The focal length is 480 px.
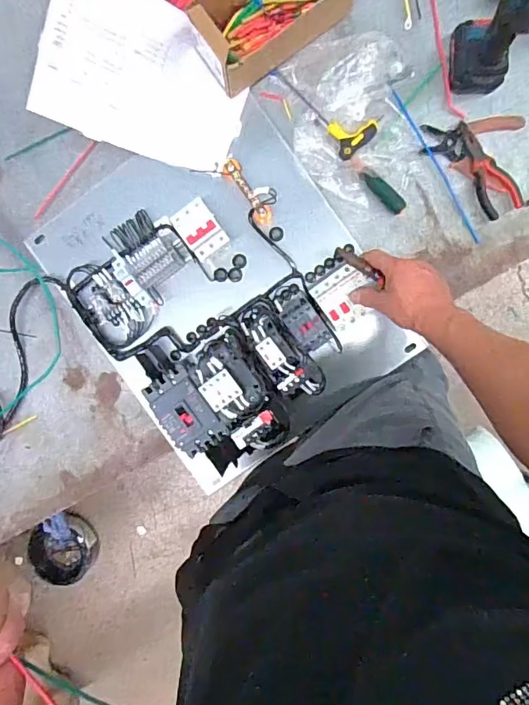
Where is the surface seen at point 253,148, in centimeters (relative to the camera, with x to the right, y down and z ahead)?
(-1.6, -30.9, 73.1)

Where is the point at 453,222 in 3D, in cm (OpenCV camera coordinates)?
(28.5, -19.6, 73.0)

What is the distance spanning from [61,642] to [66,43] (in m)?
1.530

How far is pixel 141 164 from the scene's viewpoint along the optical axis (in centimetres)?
73.8

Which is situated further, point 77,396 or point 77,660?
point 77,660

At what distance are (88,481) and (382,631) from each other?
62.0 cm

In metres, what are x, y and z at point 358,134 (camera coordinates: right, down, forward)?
(0.138, -0.320, 0.711)

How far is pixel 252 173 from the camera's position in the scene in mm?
729

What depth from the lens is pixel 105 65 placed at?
69.7 centimetres

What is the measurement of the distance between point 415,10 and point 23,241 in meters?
0.686

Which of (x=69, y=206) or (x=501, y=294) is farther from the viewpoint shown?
(x=501, y=294)

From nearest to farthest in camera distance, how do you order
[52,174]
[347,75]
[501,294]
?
[347,75] → [52,174] → [501,294]

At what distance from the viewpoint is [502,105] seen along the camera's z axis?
2.329 feet

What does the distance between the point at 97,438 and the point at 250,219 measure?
43.0 centimetres

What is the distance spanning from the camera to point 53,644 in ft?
4.688

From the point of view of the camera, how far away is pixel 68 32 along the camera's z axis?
0.669 metres

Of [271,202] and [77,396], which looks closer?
[271,202]

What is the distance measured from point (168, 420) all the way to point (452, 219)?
52.0cm

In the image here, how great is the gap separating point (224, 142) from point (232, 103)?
2.34 inches

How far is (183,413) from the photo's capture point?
706mm

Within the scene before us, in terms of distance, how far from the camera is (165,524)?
142.4cm

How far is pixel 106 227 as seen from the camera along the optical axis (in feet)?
2.454

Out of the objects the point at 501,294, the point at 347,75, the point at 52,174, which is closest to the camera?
the point at 347,75
